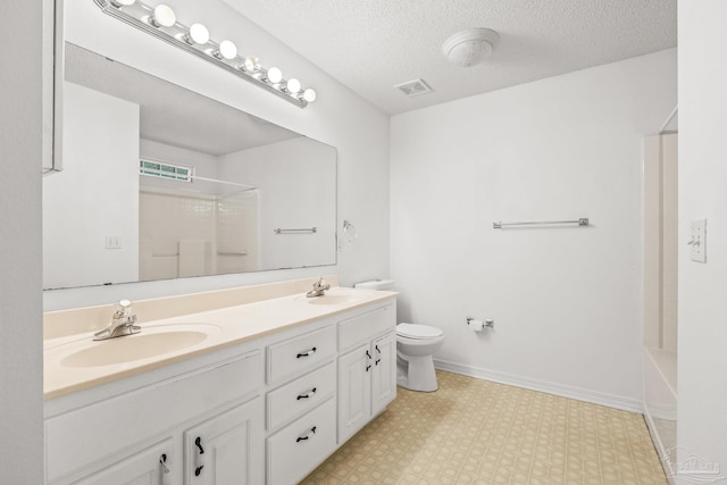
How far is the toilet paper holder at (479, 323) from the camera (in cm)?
267.6
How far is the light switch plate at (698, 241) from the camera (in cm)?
85.8
